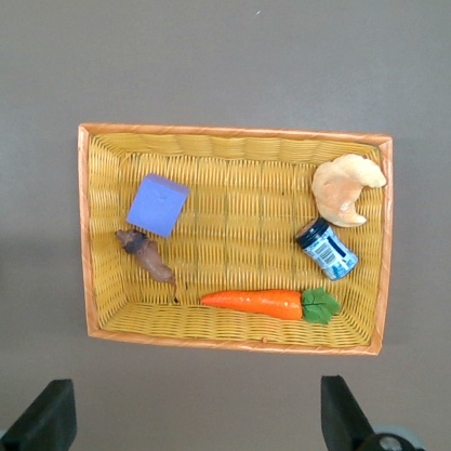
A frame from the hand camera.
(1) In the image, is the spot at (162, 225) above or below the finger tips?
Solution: above
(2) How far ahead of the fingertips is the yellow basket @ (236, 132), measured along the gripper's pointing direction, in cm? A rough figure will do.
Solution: 36
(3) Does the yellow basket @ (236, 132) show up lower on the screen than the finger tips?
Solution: no
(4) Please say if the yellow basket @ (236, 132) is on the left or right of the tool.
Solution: right
